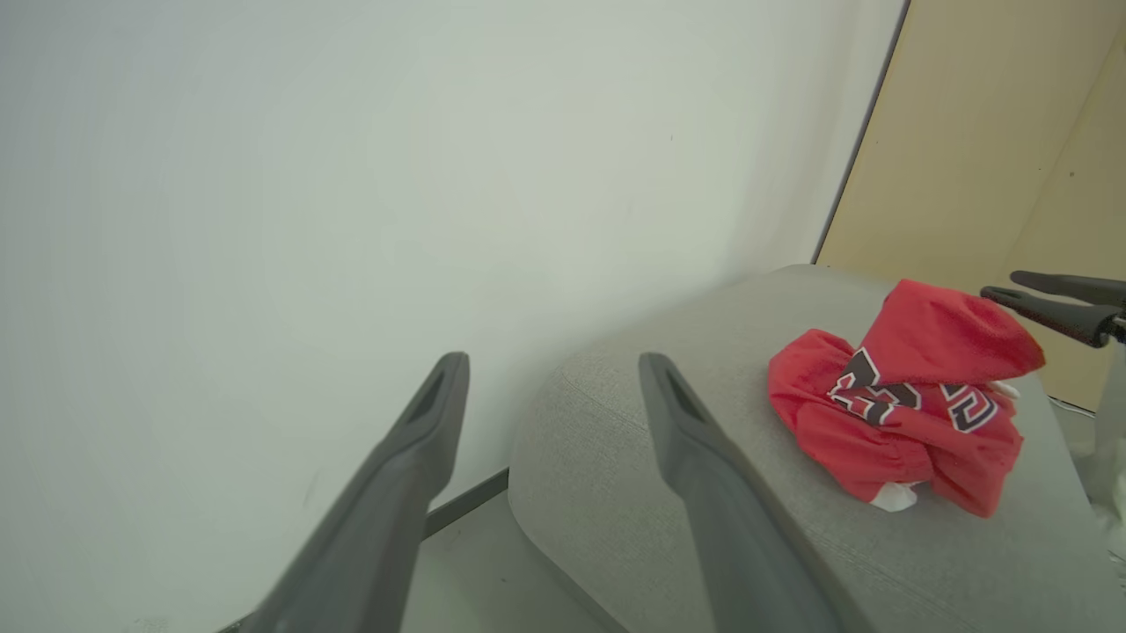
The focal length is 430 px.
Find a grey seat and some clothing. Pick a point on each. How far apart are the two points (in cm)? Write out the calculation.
Grey seat: at (944, 570), depth ~ 28.7 cm
Clothing: at (893, 410), depth ~ 31.0 cm
Difference across the image ~ 11.3 cm
Depth difference = 31.0 - 28.7 = 2.3 cm
Distance = sqrt(difference across the image**2 + depth difference**2) = sqrt(11.3**2 + 2.3**2) = 11.5 cm
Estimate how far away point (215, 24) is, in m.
0.266
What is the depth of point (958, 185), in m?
1.276
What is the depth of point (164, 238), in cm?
29.0
